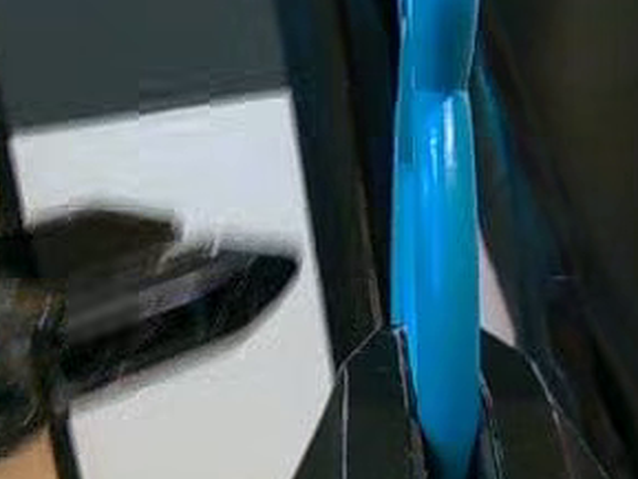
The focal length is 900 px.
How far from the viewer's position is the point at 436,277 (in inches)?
3.19

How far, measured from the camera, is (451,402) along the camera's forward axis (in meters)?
0.08

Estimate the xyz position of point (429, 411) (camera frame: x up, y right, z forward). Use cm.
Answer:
(-1.5, 1.0, 8.1)

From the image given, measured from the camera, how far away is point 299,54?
91.6cm

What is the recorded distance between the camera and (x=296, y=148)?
3.024ft

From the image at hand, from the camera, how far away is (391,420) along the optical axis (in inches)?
3.21

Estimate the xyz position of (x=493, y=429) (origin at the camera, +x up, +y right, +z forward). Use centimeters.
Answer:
(-1.6, 1.5, 7.8)

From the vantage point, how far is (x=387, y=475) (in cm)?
7.7

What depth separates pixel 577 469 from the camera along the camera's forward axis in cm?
7.7

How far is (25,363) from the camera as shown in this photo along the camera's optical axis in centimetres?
18.5

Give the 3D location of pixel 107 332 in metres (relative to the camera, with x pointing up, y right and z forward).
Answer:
(-0.020, -0.046, 0.193)

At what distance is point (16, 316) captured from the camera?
18.6cm

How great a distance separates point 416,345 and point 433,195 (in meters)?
0.01
